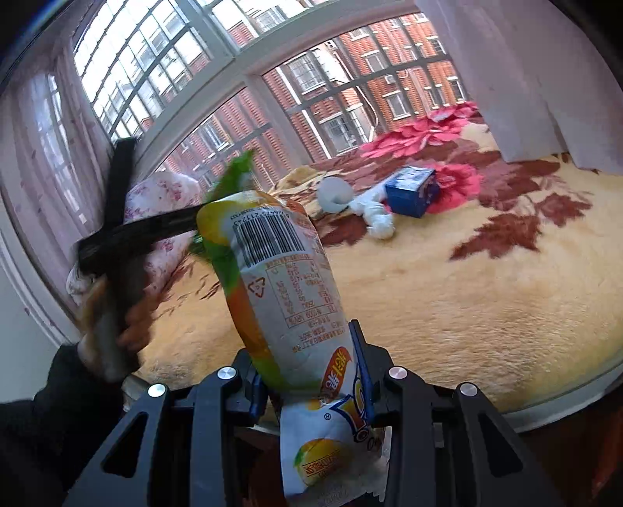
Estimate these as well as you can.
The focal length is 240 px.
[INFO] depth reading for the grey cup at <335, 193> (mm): 413
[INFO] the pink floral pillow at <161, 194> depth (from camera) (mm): 691
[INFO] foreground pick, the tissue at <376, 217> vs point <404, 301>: point <404, 301>
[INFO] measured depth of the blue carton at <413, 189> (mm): 279
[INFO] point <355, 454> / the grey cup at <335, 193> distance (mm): 402
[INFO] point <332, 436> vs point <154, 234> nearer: point <332, 436>
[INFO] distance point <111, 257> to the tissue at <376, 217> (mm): 306
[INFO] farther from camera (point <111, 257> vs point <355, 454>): point <111, 257>
